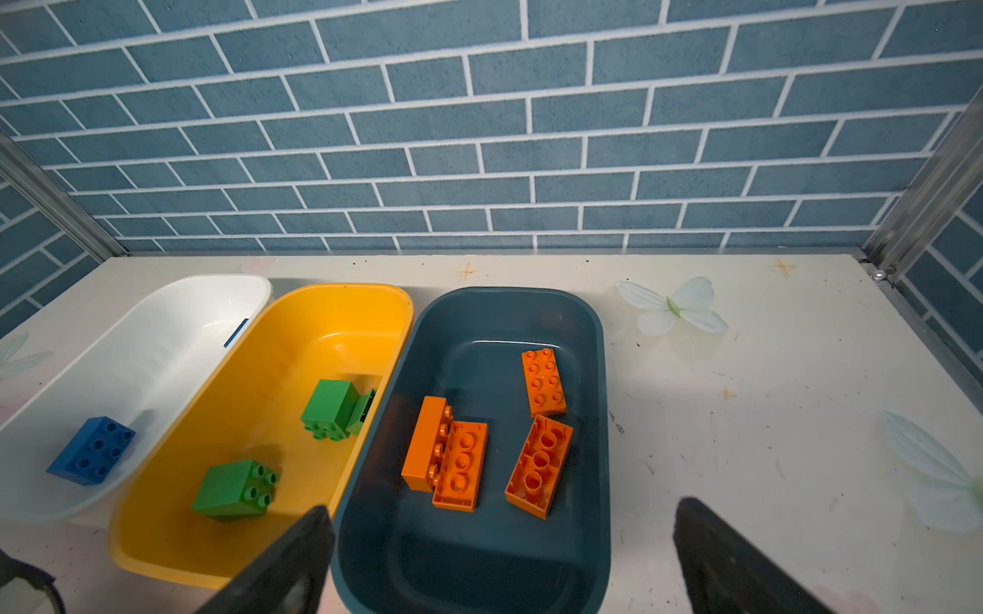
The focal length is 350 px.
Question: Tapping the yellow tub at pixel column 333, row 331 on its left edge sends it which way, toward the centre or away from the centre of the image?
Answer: Toward the centre

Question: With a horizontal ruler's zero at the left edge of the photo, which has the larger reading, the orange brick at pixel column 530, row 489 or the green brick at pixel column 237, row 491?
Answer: The orange brick

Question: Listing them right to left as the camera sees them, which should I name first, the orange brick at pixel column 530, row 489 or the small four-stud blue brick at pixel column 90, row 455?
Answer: The orange brick

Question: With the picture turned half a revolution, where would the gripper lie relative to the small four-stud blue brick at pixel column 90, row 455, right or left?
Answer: Left

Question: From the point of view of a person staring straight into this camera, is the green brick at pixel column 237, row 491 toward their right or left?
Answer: Right

